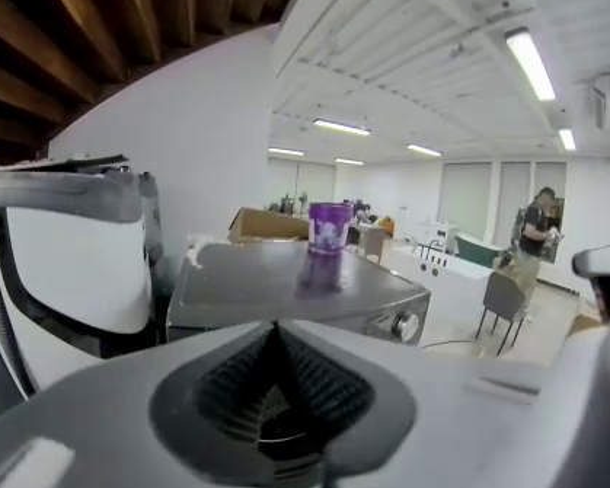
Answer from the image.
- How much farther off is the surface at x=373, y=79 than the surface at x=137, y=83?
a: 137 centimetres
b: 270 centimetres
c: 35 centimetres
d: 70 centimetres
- a: 137 centimetres
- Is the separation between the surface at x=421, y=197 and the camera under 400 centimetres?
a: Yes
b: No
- b: No
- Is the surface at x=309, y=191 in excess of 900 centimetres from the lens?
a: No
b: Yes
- a: No
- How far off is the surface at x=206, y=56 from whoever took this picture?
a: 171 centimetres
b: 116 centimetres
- b: 116 centimetres
